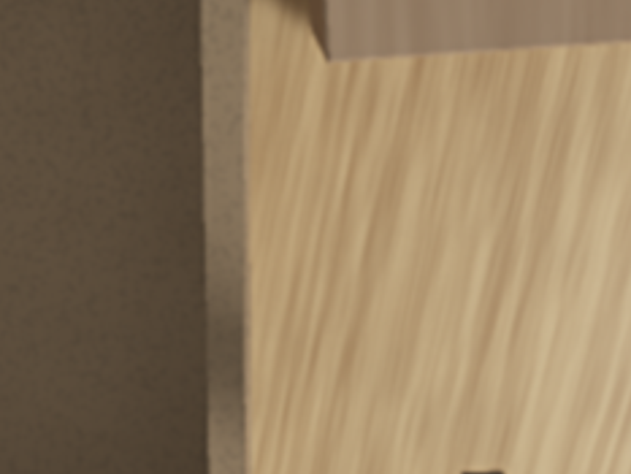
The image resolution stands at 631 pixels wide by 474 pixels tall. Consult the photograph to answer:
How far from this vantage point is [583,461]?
0.711 feet

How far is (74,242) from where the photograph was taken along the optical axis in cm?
19.0

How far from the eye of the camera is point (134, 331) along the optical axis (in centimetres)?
19.7

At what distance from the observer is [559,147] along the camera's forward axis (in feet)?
0.631

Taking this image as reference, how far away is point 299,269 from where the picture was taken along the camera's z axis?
198 mm

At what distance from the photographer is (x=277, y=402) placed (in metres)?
0.208

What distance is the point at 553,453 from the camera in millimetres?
216

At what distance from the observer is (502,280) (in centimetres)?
20.1
